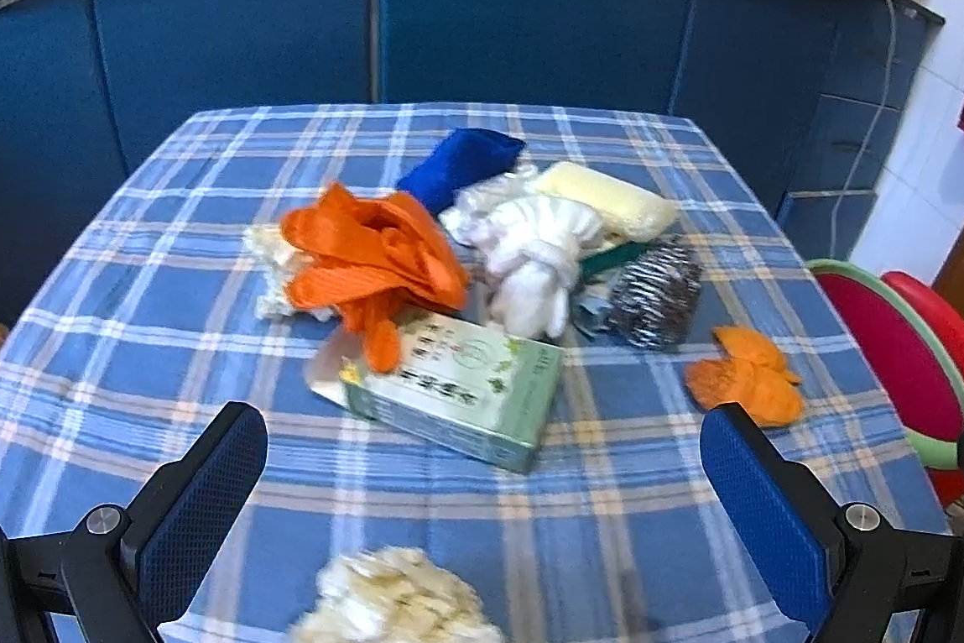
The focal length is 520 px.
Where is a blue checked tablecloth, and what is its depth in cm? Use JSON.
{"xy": [608, 531], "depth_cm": 18.7}
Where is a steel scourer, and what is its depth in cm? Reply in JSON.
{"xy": [656, 284], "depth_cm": 25.4}
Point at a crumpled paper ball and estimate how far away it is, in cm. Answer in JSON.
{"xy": [393, 640], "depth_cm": 11.4}
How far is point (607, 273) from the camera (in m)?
0.295
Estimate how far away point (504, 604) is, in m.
0.161
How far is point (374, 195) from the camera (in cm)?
37.0
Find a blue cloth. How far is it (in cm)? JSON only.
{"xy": [463, 161], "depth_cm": 32.9}
